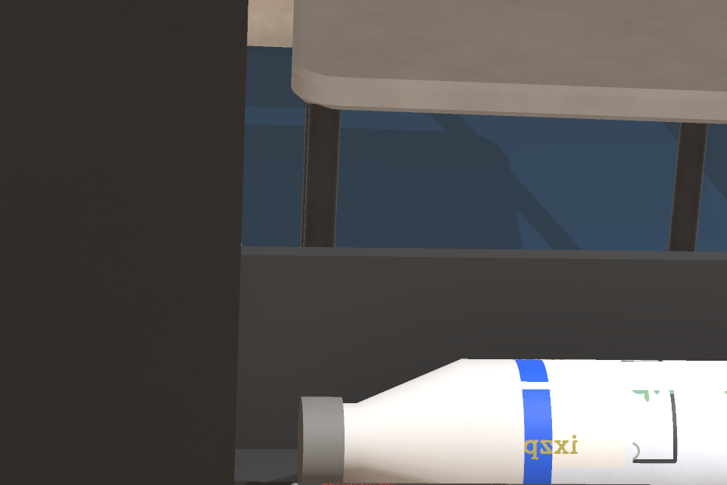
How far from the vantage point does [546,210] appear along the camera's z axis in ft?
11.116

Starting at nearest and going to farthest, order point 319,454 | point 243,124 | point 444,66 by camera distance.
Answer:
point 243,124, point 319,454, point 444,66

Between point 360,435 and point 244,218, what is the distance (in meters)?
2.423

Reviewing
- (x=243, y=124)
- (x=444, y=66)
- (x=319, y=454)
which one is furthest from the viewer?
(x=444, y=66)

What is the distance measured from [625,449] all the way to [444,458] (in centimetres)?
5.7

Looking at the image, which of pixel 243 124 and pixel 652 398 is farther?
pixel 652 398

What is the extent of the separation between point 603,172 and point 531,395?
2.610 m

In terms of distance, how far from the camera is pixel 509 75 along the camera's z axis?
2.499 m

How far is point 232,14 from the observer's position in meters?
0.471

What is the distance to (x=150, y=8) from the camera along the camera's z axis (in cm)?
46.9

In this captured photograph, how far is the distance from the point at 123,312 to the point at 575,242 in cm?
283.0

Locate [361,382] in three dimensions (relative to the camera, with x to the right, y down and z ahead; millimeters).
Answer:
(-1, 47, 966)

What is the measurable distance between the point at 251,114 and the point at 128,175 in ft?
10.324

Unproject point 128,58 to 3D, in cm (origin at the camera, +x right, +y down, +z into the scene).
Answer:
(-3.8, -3.0, 47.2)

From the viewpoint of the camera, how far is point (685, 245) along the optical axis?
2964 millimetres

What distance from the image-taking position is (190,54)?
473mm

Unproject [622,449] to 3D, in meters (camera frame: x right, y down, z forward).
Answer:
(0.081, 0.064, 0.901)

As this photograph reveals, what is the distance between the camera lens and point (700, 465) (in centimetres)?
90.4

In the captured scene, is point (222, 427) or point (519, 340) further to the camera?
point (519, 340)

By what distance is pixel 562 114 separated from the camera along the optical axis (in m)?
2.487

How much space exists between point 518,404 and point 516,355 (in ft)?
0.211

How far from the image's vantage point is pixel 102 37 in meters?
0.470
